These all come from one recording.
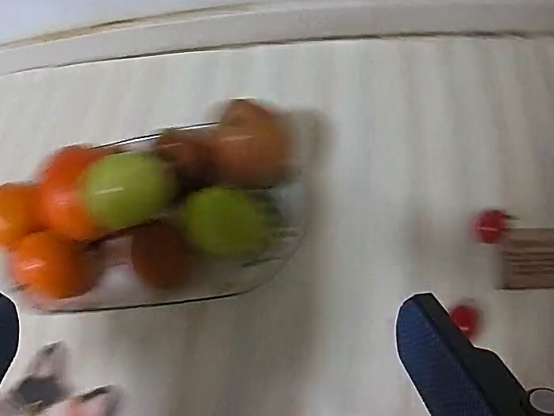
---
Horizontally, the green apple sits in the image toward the left.
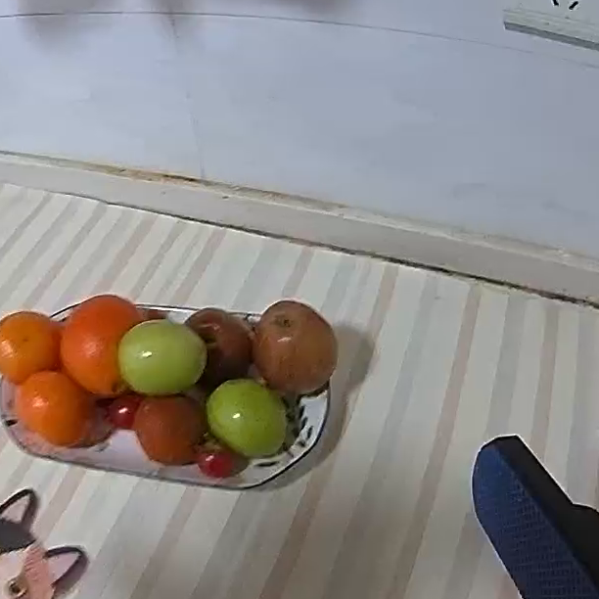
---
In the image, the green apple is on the left.
